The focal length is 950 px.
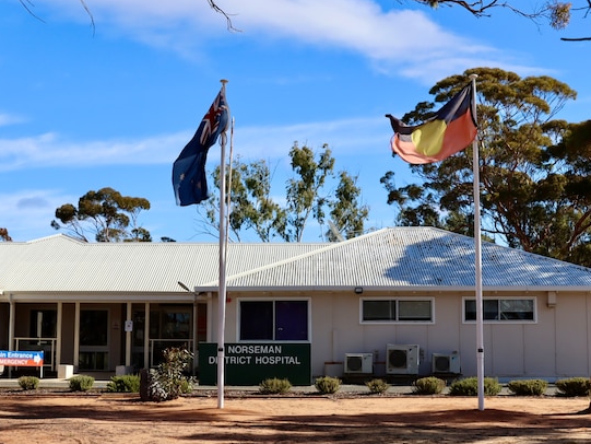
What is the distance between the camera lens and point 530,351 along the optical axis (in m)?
25.0

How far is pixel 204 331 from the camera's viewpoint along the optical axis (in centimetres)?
2796

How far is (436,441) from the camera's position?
12.6 m

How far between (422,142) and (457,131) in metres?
0.63

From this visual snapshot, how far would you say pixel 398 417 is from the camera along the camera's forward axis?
1585cm

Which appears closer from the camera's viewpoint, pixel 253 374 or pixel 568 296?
pixel 253 374

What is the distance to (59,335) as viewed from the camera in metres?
28.0

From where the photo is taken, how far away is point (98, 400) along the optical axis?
18381mm

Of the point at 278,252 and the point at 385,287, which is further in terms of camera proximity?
the point at 278,252

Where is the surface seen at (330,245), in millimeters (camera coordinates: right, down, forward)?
(1075, 724, 29189)

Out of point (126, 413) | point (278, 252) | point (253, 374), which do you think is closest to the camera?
point (126, 413)

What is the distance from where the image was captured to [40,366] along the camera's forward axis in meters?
24.9

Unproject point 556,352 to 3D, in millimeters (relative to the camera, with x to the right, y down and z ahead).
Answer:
(6853, 3429, 25021)

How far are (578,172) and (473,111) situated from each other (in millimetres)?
22992

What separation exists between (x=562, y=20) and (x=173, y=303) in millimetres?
18908

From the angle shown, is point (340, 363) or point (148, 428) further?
point (340, 363)

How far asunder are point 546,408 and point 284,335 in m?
9.28

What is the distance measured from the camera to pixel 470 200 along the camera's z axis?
41.2 meters

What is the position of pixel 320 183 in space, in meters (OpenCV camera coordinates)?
(1.30, -2.01, 49.04)

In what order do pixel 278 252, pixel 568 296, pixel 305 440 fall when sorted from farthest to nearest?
pixel 278 252 > pixel 568 296 > pixel 305 440

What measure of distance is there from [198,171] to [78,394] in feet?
20.6

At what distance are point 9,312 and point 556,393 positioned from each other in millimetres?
16452

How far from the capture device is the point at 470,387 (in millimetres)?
20391
